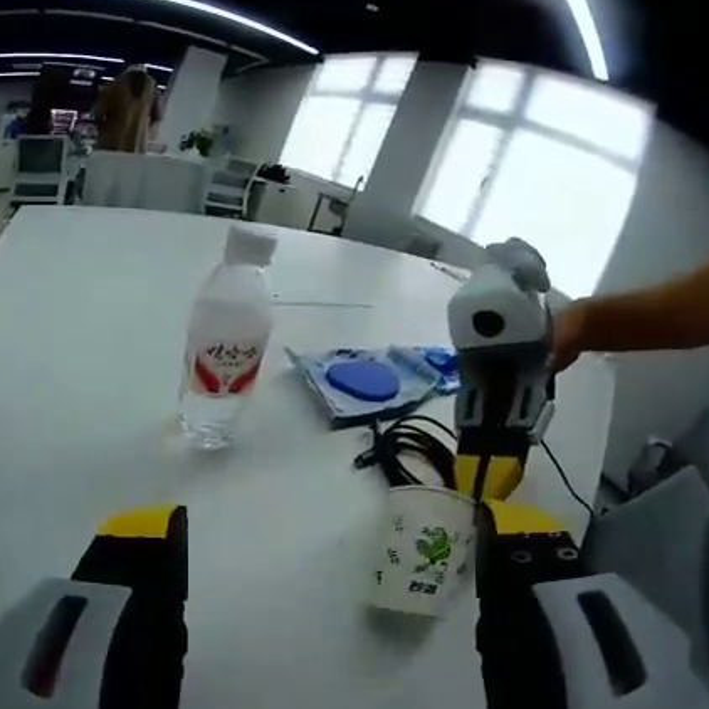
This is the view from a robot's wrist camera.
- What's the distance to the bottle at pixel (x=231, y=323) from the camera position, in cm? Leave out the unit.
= 21.9
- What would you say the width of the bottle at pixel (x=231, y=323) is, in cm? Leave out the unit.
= 5.6
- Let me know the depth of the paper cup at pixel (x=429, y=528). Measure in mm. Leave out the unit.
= 188
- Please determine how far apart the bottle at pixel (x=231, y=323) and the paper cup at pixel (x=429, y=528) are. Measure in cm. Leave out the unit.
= 17.7
